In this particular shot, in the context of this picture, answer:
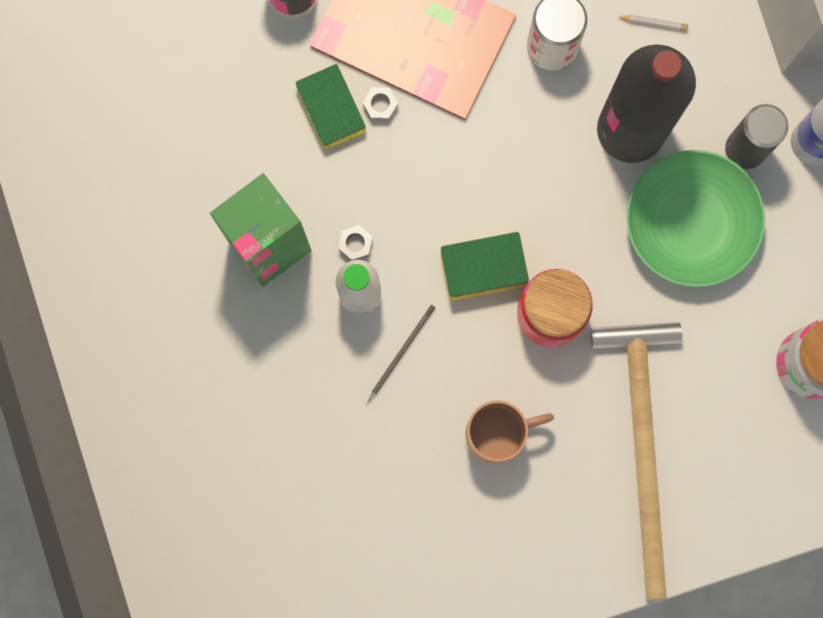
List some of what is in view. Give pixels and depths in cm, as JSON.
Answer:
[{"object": "can", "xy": [556, 33], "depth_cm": 207.6}, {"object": "bowl", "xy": [695, 218], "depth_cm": 216.8}]

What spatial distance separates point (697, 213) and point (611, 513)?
0.390 m

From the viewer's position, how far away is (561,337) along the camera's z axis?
206.2 cm

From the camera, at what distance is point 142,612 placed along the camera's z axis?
211.3 cm

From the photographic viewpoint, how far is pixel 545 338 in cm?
206.6

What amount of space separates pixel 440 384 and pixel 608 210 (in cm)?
30.5

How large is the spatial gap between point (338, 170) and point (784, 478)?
0.673 metres

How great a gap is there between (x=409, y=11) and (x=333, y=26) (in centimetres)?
9.9

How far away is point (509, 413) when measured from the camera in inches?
84.19

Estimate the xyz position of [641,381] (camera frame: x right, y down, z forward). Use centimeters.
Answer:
(28.2, 8.9, 212.2)

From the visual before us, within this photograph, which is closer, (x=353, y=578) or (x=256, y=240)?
(x=256, y=240)

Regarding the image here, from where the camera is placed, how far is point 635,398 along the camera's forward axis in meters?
2.122

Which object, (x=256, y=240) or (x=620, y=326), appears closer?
(x=256, y=240)

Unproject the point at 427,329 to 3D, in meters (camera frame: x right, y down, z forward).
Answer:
(0.021, 0.026, 2.155)

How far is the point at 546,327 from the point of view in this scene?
2046mm

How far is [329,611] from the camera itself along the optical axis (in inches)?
83.19

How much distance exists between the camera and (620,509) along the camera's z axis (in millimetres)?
2128
